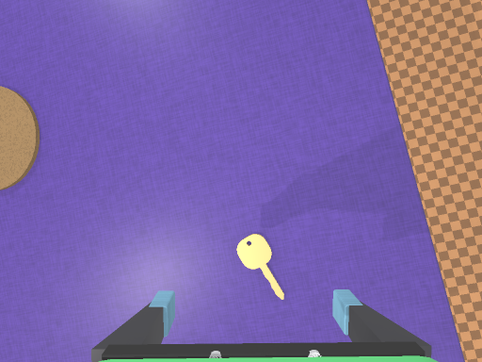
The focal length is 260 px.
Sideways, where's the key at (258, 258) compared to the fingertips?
Right 8 mm.
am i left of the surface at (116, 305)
No.
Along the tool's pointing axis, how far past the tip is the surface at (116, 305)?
~91 mm.
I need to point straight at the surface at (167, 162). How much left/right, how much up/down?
Left 71 mm, up 78 mm.
